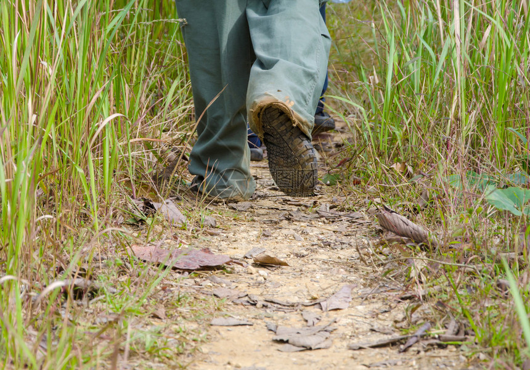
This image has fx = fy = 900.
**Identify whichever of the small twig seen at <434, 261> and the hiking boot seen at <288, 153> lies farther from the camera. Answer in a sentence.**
The farther one is the hiking boot.

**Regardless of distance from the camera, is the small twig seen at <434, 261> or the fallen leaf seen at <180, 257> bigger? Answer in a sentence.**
The fallen leaf is larger.

